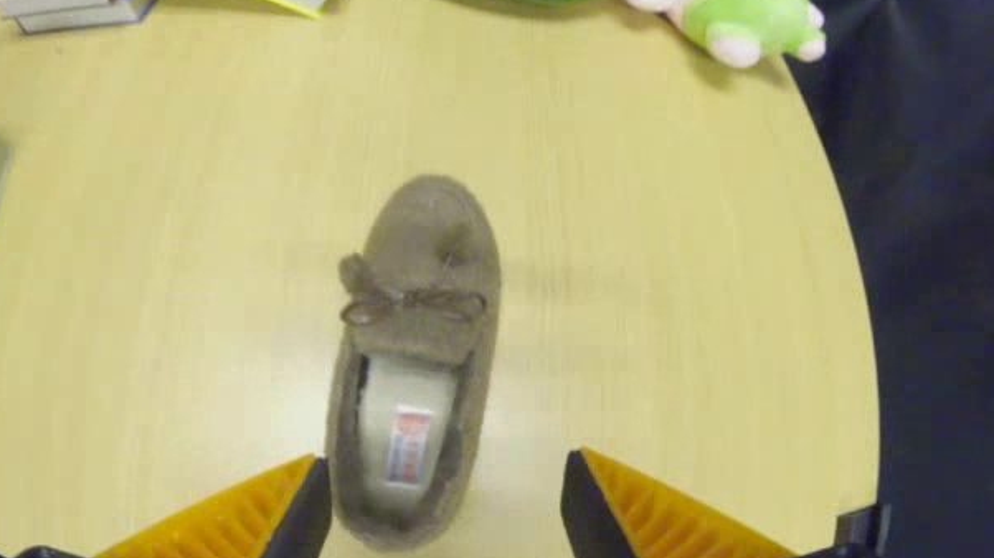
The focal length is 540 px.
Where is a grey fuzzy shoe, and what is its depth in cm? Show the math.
Location: (425, 274)
Edges: (338, 357), (490, 369)
Apparent size = √((490 - 338)² + (369 - 357)²) = 152 px
Actual size ≈ 7.1 cm
Distance from the camera = focal length · actual size / apparent size = 540 · 7.1 / 152 = 25.2 cm
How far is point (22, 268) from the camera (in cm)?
32.1
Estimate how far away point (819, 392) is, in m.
0.310
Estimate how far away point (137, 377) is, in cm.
29.7
